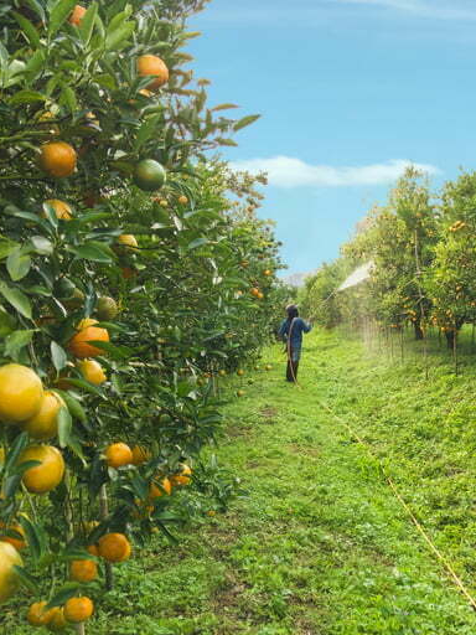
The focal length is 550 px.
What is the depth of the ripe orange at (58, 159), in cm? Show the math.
Edges: (39, 159), (77, 159)
Actual size ≈ 9.5 cm
Size in pixels = 77 - 39 = 38 px
Depth = focal length * actual size / size in pixels = 550 * 9.5 / 38 = 137.5 cm
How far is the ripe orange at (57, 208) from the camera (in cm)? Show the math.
Edges: (52, 198), (69, 219)
Actual size ≈ 6.8 cm
Size in pixels = sqrt((69 - 52)^2 + (219 - 198)^2) = 27 px
Depth = focal length * actual size / size in pixels = 550 * 6.8 / 27 = 138.5 cm
